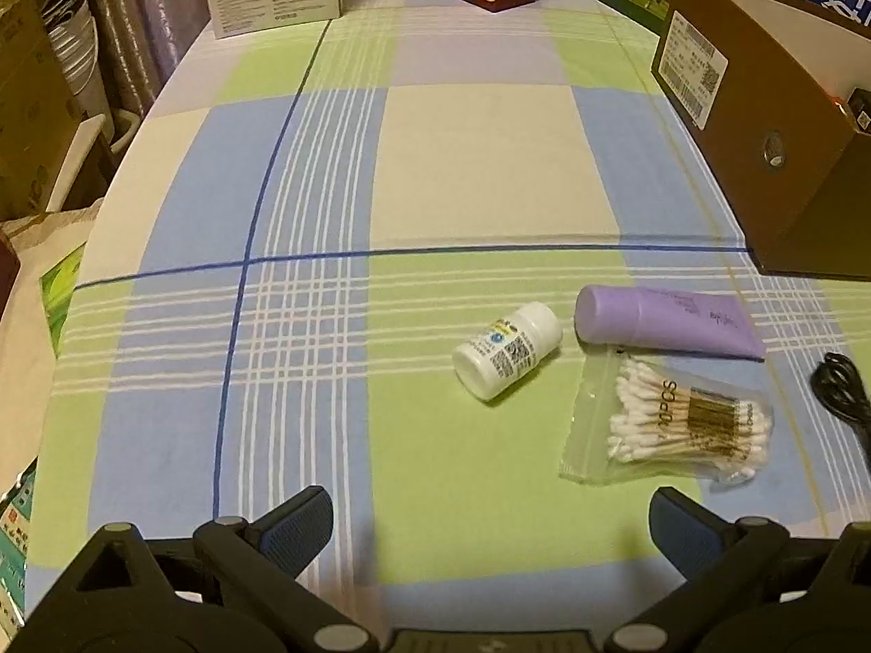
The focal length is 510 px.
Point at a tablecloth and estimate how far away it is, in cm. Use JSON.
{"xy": [492, 160], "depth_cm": 31.5}
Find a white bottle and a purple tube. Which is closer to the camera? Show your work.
White bottle: at (508, 359), depth ≈ 22.0 cm
Purple tube: at (662, 327), depth ≈ 24.3 cm
Compare the depths: 22.0 < 24.3
Closer: white bottle
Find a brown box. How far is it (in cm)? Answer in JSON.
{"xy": [847, 160], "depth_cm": 20.3}
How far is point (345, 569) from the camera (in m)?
0.193
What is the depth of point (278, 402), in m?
0.226
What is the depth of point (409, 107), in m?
0.337
